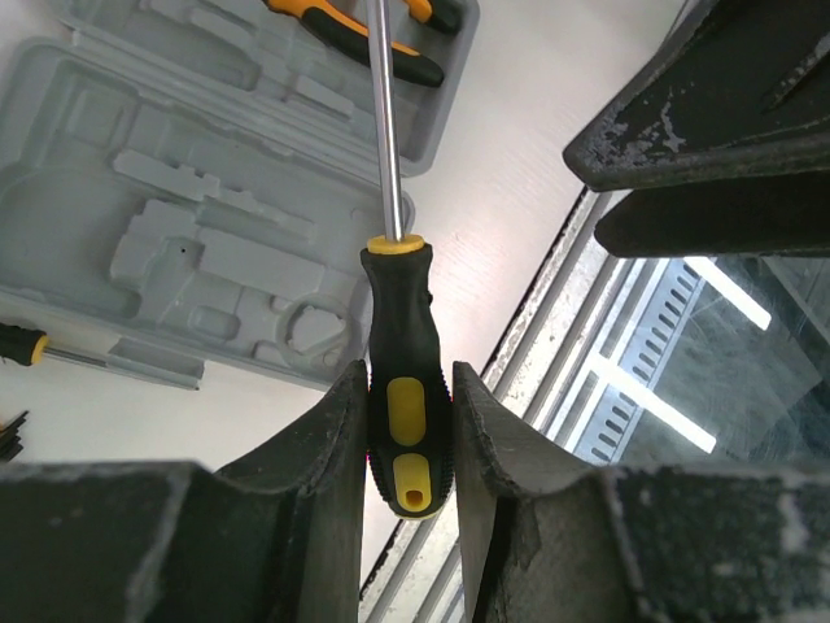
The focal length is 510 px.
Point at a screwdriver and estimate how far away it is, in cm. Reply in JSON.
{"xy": [410, 405], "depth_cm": 13.0}
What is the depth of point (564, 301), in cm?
35.1
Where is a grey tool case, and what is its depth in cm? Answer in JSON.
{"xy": [191, 208], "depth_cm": 25.9}
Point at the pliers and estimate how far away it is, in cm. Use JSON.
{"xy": [341, 31], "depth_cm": 27.2}
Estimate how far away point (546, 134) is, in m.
0.343
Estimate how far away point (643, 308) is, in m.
0.373
